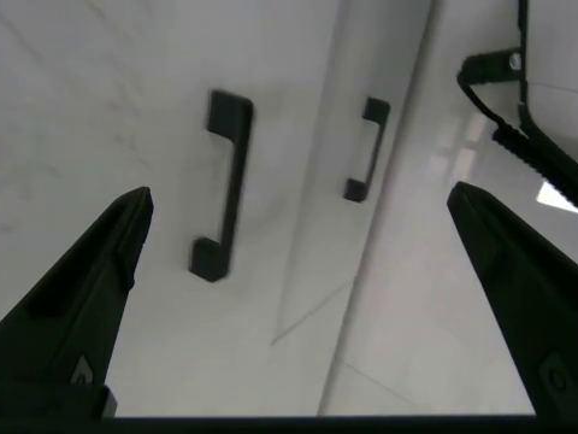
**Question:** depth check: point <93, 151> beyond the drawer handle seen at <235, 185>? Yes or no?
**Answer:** No.

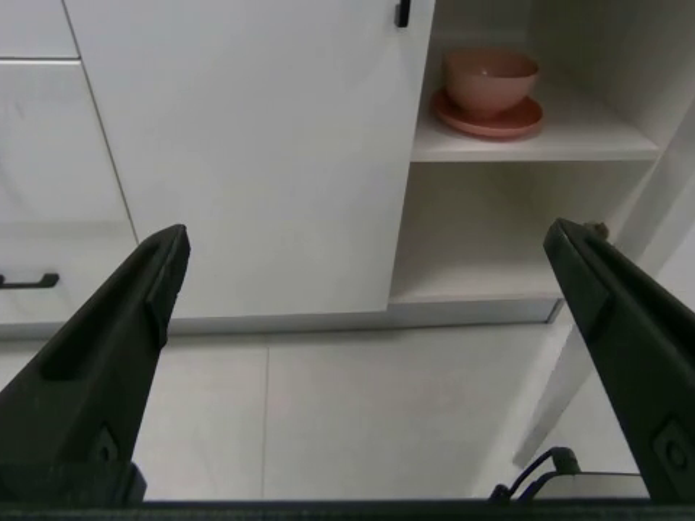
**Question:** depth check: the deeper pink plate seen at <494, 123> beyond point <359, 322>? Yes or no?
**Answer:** No.

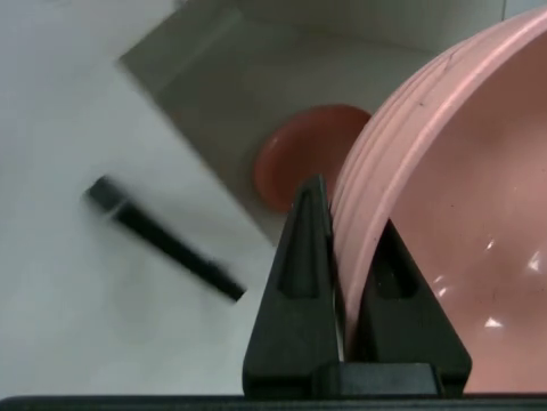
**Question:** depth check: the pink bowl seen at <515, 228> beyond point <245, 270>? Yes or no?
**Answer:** No.

